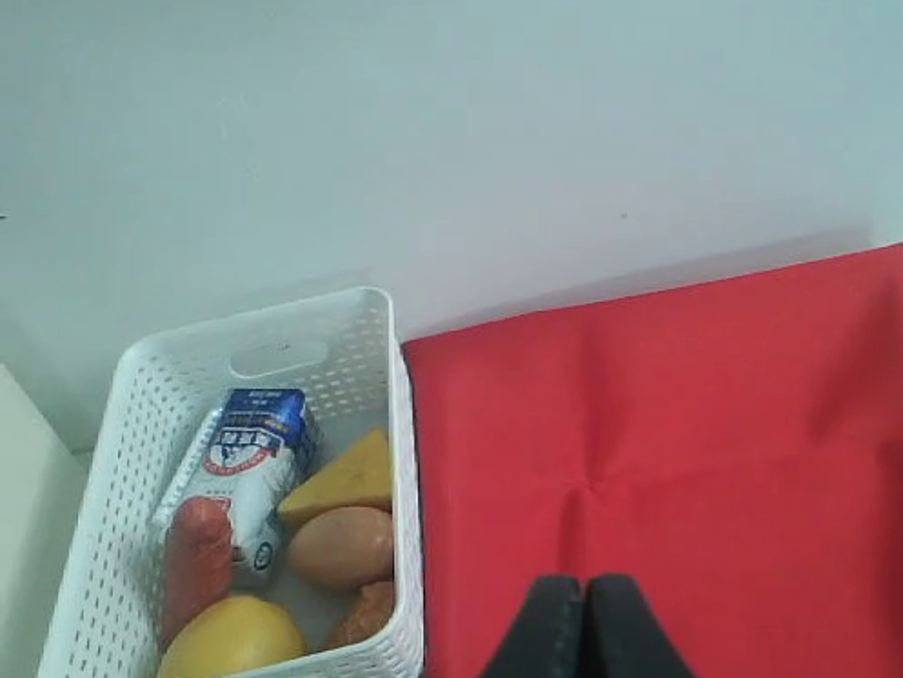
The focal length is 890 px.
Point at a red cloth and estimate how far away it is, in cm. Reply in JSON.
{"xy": [765, 444], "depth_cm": 46.9}
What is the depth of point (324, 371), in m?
0.51
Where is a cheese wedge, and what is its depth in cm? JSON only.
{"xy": [357, 480], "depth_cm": 46.0}
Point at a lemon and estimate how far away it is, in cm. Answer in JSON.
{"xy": [240, 635], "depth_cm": 38.9}
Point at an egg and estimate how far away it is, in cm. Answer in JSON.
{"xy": [346, 549], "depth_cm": 43.4}
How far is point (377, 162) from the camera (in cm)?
45.1
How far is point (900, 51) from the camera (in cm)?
45.9
